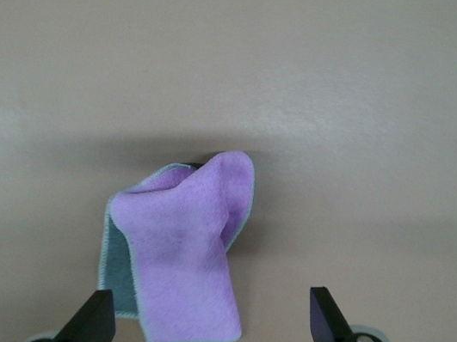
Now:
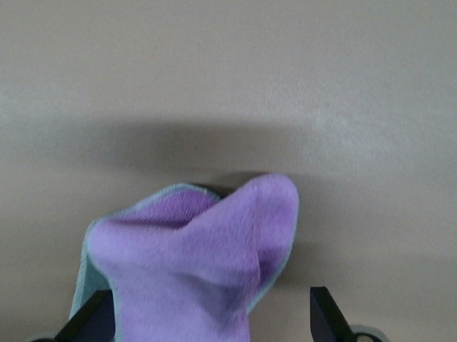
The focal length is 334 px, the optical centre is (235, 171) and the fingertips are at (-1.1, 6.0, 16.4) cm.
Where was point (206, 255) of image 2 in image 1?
[192, 201]
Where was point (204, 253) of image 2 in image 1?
[191, 200]
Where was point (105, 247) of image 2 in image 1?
[124, 209]
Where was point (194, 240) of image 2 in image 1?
[184, 196]
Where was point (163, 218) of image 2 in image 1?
[161, 187]
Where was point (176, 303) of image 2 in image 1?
[175, 245]
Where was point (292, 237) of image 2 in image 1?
[251, 194]
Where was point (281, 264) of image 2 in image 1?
[246, 213]
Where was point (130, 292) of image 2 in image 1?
[142, 243]
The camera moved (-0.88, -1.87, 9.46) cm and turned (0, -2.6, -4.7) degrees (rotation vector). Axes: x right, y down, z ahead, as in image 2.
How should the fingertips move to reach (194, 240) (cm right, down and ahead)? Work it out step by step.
In image 1: (184, 196)
Lens distortion: small
Corrected for the turn = (184, 196) rotated by (0, 2.6, 4.7) degrees = (198, 192)
Disparity in y = 192 - 240 = -48 px
Pixels from centre = 192 - 171 = 21 px
Depth = (focal length * move down - pixels from centre * move ahead) / disparity = (334 * (-1.87) - 21 * 9.46) / (-48) = (-624.58 - 198.66) / (-48) = -823.24 / (-48) = 17.2 cm
Right of the camera = (x - centre x) * depth / focal length = (194 - 235) * 17.2 / 334 = -2.1 cm
Down from the camera = (y - centre y) * depth / focal length = (240 - 171) * 17.2 / 334 = 3.6 cm
Offset = (right, down, depth) - fingertips = (-2.1, 3.6, 17.2) - (-1.1, 6.0, 16.4) = (-1.0, -2.4, 0.8) cm
Would closing now pinch that exact spot? no
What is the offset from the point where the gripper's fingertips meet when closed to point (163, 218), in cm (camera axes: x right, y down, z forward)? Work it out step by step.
In image 1: (161, 187)
Lens distortion: small
Corrected for the turn = (161, 187) rotated by (0, 2.6, 4.7) degrees = (176, 181)
Disparity in y = 181 - 218 = -37 px
Pixels from centre = 181 - 171 = 10 px
Depth = (focal length * move down - pixels from centre * move ahead) / disparity = (334 * (-1.87) - 10 * 9.46) / (-37) = (-624.58 - 94.6) / (-37) = -719.18 / (-37) = 19.4 cm
Right of the camera = (x - centre x) * depth / focal length = (163 - 235) * 19.4 / 334 = -4.2 cm
Down from the camera = (y - centre y) * depth / focal length = (218 - 171) * 19.4 / 334 = 2.7 cm
Offset = (right, down, depth) - fingertips = (-4.2, 2.7, 19.4) - (-1.1, 6.0, 16.4) = (-3.1, -3.3, 3.0) cm
Would closing now pinch that exact spot? no
